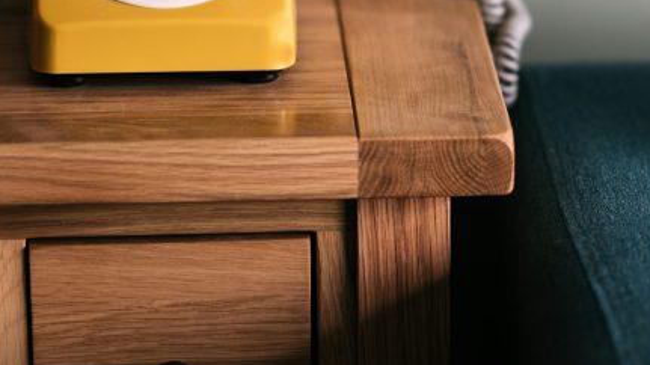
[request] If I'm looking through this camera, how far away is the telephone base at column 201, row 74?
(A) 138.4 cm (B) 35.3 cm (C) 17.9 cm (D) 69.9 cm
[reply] (A) 138.4 cm
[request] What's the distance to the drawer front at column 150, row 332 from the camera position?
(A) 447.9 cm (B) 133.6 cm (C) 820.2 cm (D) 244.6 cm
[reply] (B) 133.6 cm
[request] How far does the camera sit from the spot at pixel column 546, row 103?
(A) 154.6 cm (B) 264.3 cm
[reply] (A) 154.6 cm
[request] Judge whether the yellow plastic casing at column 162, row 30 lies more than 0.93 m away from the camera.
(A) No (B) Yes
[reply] (B) Yes
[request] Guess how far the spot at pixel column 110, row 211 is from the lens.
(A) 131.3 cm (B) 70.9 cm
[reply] (A) 131.3 cm
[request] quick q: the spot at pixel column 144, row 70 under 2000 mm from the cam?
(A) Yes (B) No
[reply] (A) Yes
